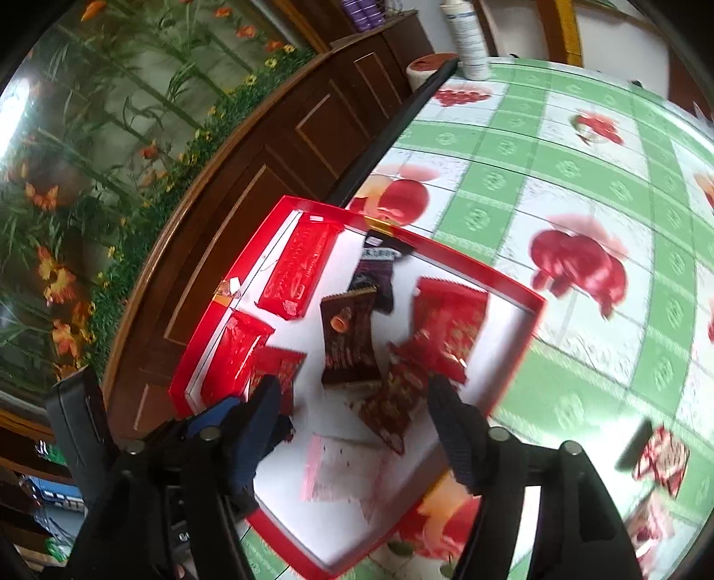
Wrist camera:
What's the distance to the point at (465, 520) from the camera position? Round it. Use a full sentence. Measured from the camera, the point at (465, 520) is 0.12 meters away.
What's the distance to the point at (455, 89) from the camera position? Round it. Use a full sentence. Measured from the camera, the point at (455, 89) is 0.27 meters away.
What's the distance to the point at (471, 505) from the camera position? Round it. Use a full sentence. Measured from the camera, the point at (471, 505) is 0.13 meters away.
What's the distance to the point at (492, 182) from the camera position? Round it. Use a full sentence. Measured from the camera, the point at (492, 182) is 0.20 meters away.
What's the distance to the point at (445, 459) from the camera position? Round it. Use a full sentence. Measured from the camera, the point at (445, 459) is 0.14 meters away.
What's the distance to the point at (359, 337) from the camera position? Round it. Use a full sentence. Measured from the camera, the point at (359, 337) is 0.19 meters away.
